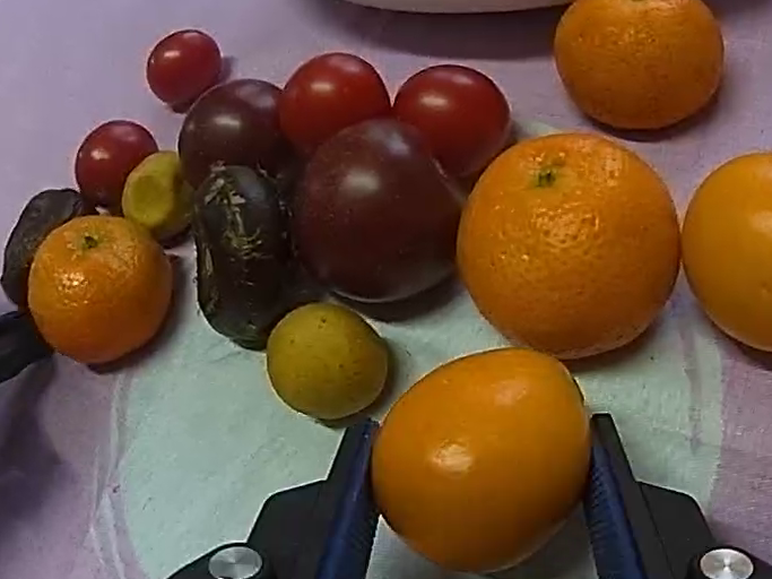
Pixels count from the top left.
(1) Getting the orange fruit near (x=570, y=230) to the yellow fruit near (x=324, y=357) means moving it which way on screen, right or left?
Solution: Left
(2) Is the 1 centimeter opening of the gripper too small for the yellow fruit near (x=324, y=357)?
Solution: Yes
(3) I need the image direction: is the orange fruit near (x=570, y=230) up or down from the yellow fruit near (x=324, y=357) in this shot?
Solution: Up
